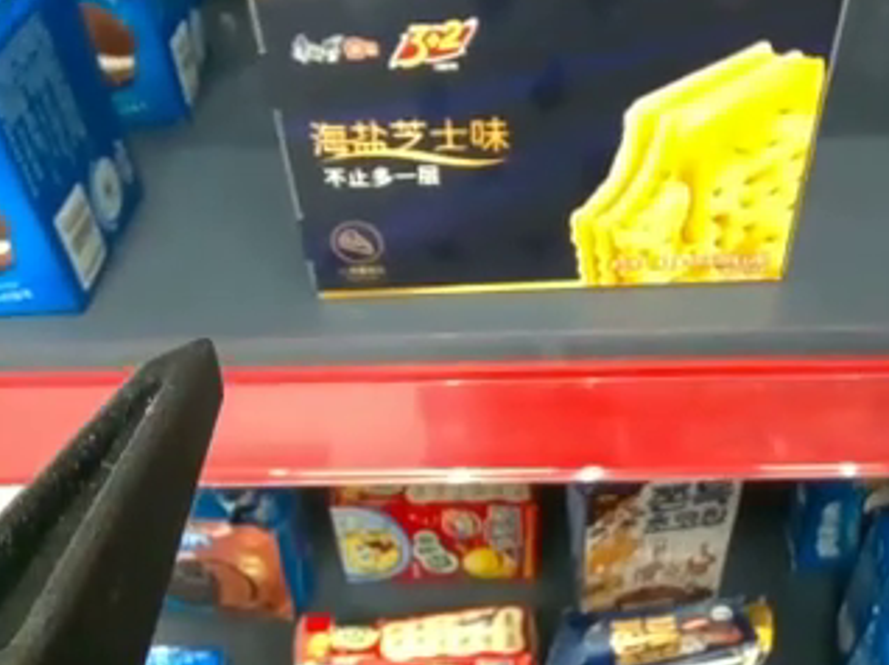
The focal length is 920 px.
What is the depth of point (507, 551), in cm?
66.7
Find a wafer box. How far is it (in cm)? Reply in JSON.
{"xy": [549, 90], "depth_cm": 25.8}
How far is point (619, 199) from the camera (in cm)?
28.3
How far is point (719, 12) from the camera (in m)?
0.244
